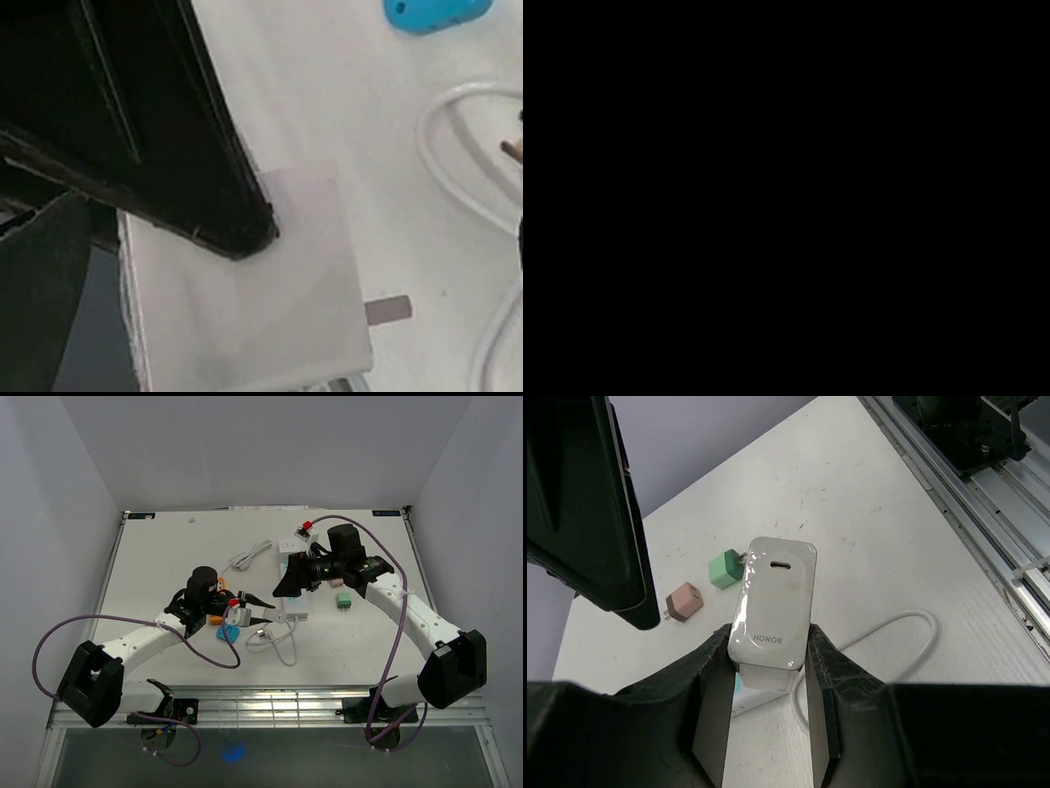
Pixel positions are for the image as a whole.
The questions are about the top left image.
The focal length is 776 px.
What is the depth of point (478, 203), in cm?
36.9
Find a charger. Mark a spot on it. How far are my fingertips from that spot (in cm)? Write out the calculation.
Where the fingertips would meet: at (303, 215), depth ≈ 14.9 cm
Charger: at (247, 306), depth ≈ 18.6 cm
Forward = object depth - fingertip depth = 18.6 - 14.9 = 3.7 cm
Right of the fingertips ≈ -1.5 cm
Down from the fingertips ≈ 2.6 cm
Straight-line distance = √(forward² + right² + down²) = √(3.7² + (-1.5)² + 2.6²) = 4.8 cm
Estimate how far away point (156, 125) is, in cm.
18.6
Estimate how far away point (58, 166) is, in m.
0.176
